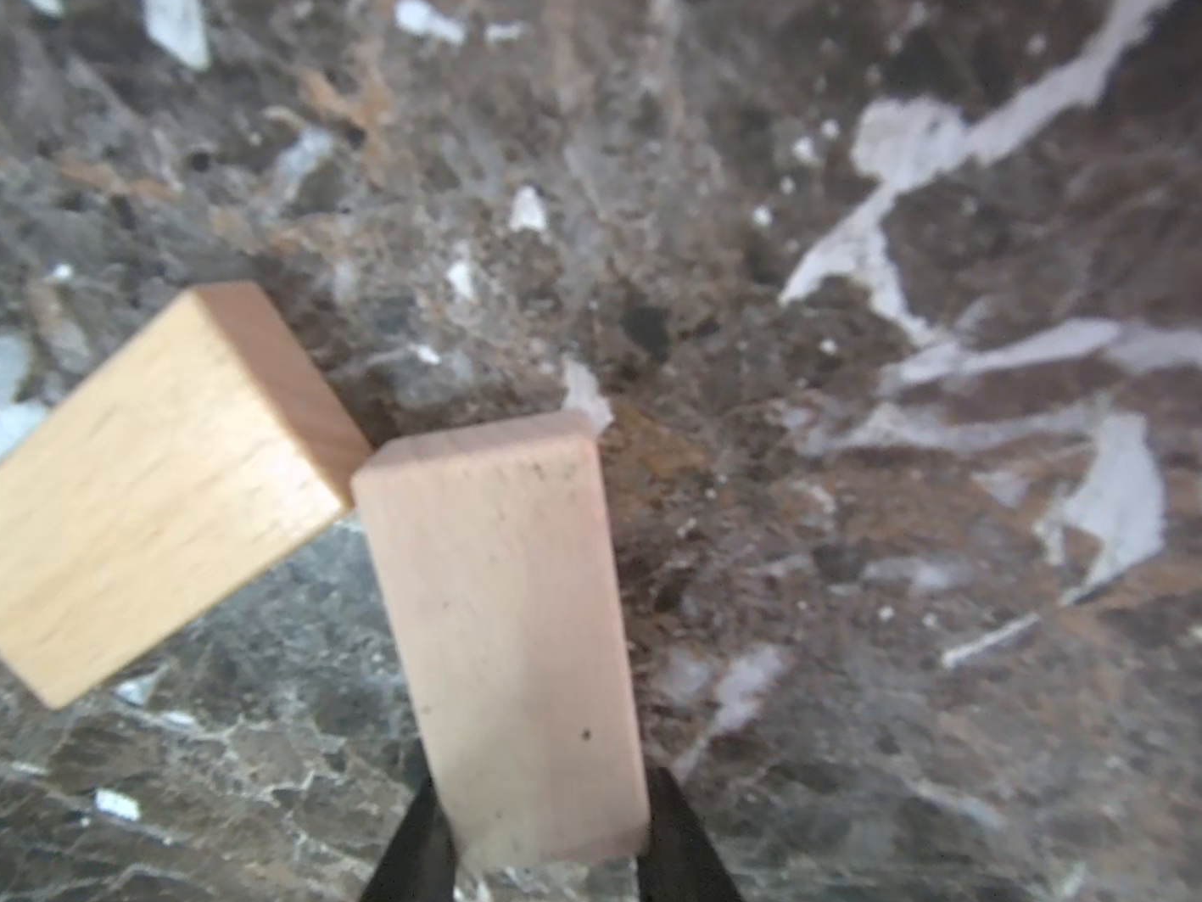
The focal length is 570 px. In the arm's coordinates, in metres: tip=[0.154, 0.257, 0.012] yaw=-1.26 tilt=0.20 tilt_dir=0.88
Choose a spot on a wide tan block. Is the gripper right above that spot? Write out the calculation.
Wide tan block: pixel (186, 469)
Where the gripper would land: (548, 803)
Gap right in the image ≈ -0.044 m
Gap up in the image ≈ 0.056 m
Image right, in the arm's axes = (cos(yaw), sin(yaw)) = (cos(-1.26), sin(-1.26)) = (0.306, -0.952)
Image up, in the arm's axes = (-sin(yaw), cos(yaw)) = (0.952, 0.306)
Move = gap right × image right + gap up × image up = -0.044 × (0.306, -0.952) + 0.056 × (0.952, 0.306) = (0.040, 0.059) m
New position = tip + move = (0.154, 0.257) + (0.040, 0.059) = (0.194, 0.316) m
Distance to move = √(0.040² + 0.059²) = 0.071 m
Lined up (within 0.02 m)? 0.071 ≥ 0.02, so no
